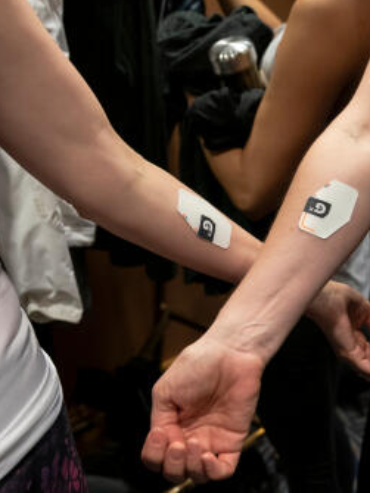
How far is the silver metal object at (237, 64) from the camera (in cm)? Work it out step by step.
Opposite edges: (211, 46), (264, 87)
Real size ≈ 13.8 cm
Apparent size = √((264 - 211)² + (87 - 46)²) = 67 px
Focal length ≈ 560 px
Depth = focal length · real size / apparent size = 560 · 13.8 / 67 = 115.3 cm
